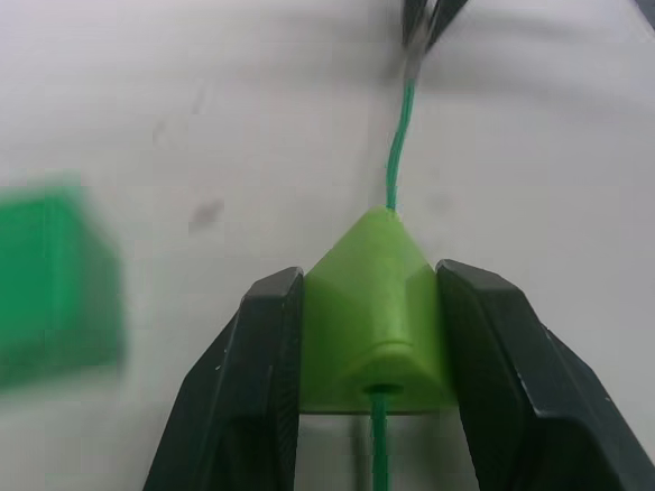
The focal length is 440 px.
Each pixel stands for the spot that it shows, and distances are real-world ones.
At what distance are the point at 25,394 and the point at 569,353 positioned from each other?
98 mm

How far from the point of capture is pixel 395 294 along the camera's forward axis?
7.5cm

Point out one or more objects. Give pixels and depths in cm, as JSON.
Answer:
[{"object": "lime green block", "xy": [374, 313], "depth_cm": 7.4}]

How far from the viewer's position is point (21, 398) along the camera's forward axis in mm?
86

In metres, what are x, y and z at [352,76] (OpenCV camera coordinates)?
(0.008, -0.054, 0.141)

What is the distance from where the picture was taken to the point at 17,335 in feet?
0.25

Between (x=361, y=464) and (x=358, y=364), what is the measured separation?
0.03 meters

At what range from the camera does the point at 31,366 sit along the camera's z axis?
0.09 m

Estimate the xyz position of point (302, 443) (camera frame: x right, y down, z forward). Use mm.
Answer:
(-5, 38, 86)

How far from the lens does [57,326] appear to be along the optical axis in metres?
0.08

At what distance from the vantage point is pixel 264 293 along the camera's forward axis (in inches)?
3.18

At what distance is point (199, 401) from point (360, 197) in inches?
2.74

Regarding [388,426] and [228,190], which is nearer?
[388,426]

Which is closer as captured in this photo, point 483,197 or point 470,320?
point 470,320

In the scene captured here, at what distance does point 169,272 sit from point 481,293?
0.225 ft

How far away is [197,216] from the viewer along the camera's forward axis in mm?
111

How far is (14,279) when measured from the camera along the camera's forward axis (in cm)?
7.0
